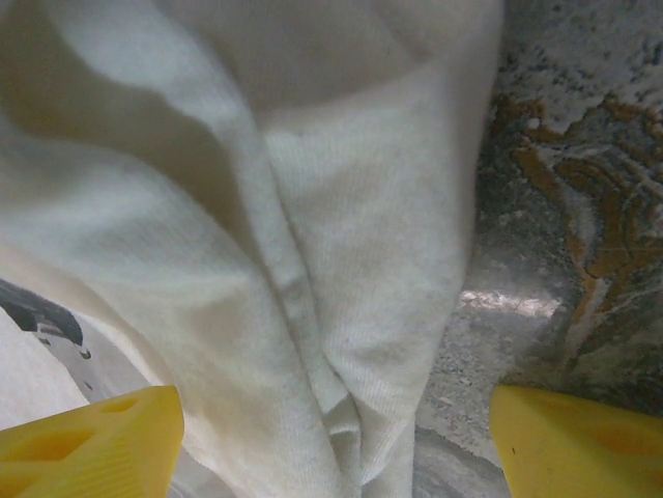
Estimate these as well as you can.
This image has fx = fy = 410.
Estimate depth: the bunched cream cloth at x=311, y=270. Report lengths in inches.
3.1in

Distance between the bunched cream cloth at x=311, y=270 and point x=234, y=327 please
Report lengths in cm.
1.8cm

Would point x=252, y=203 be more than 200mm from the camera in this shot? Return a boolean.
false

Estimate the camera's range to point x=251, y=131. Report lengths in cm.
6.9cm

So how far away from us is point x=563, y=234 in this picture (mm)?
68mm

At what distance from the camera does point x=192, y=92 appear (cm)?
6.8cm

